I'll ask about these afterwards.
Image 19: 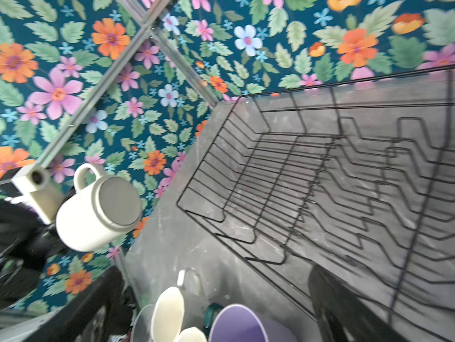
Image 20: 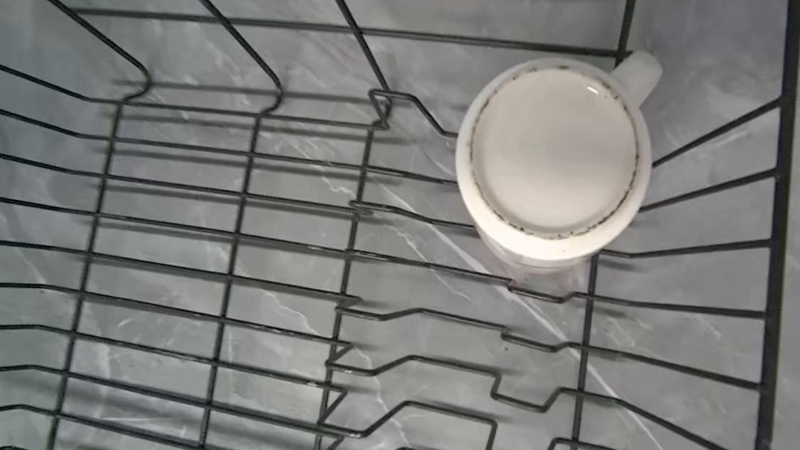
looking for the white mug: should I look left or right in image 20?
right

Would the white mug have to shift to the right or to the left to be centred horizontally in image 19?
right

